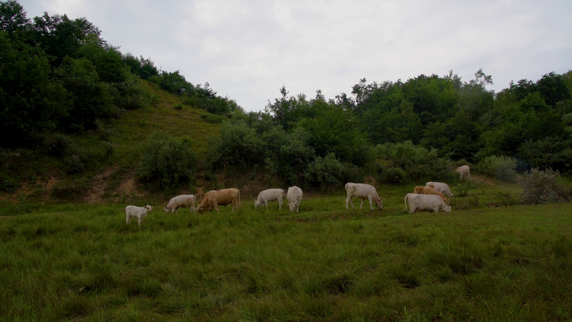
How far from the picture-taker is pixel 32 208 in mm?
16203

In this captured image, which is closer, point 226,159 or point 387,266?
point 387,266

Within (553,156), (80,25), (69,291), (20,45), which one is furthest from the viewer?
(80,25)

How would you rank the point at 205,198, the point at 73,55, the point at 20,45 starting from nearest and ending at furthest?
1. the point at 205,198
2. the point at 20,45
3. the point at 73,55

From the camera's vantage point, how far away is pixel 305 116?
128 feet

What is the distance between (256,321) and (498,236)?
6704 millimetres

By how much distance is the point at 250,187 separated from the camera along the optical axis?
77.8 ft

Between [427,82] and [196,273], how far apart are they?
7995cm

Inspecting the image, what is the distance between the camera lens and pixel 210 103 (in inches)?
1895

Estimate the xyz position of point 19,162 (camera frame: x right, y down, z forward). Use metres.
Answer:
(-18.25, 0.11, 19.83)

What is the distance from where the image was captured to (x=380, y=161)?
30.4m

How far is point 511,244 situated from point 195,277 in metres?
6.78

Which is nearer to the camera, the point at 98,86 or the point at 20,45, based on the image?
the point at 20,45

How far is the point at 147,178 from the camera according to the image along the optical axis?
2167 cm

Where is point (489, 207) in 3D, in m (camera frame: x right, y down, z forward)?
(9.78, 2.24, 13.91)

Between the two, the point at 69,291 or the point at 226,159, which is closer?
the point at 69,291

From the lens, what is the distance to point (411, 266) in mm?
5414

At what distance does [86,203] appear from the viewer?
18.5 meters

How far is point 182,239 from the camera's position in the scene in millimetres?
8828

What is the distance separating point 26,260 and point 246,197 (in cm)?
1601

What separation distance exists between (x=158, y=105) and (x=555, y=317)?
4638cm

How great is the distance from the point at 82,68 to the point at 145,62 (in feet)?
117

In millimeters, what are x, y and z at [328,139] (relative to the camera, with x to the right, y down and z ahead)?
(3911, -1966, 26828)
